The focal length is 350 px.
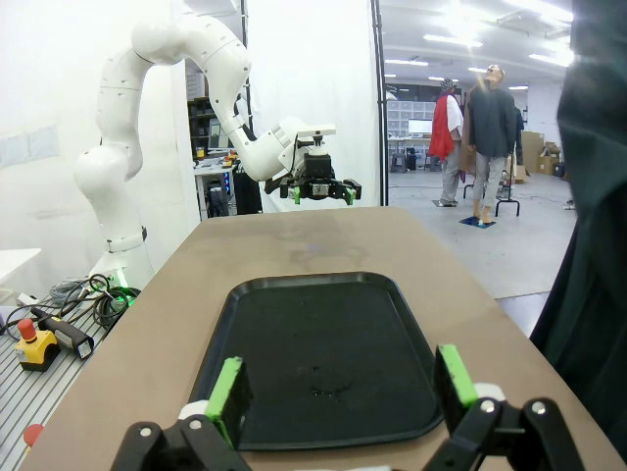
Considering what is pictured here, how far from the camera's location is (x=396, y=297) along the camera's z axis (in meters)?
0.509

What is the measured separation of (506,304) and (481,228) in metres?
1.636

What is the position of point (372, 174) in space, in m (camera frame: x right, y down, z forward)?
(0.415, -0.504, 2.391)

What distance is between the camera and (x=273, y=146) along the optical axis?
730 mm

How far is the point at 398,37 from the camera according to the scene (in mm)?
4701

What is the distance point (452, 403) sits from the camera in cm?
10.7

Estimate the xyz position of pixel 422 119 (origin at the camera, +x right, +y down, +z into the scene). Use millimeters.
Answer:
(2052, -2382, 6068)

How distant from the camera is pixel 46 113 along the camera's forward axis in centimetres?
154.9

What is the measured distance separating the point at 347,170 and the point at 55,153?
1919mm

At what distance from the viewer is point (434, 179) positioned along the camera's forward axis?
19.662 feet

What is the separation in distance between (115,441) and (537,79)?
26.273 feet

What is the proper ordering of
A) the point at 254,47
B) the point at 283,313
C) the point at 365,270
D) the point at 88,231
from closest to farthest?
1. the point at 283,313
2. the point at 365,270
3. the point at 88,231
4. the point at 254,47

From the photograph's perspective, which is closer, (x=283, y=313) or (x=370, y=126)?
(x=283, y=313)

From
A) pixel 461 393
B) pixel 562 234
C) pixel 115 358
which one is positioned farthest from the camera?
pixel 562 234

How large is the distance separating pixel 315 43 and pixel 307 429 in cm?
235.1

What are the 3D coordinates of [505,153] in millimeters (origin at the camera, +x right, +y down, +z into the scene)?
(2002, -968, 3198)

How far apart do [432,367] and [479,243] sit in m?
3.133

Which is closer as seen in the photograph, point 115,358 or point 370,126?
point 115,358

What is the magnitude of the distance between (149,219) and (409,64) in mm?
5672

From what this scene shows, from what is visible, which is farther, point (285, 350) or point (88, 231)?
point (88, 231)

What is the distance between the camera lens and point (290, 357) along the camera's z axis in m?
0.405

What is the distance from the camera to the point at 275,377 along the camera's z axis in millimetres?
373

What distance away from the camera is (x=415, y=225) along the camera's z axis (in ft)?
2.767
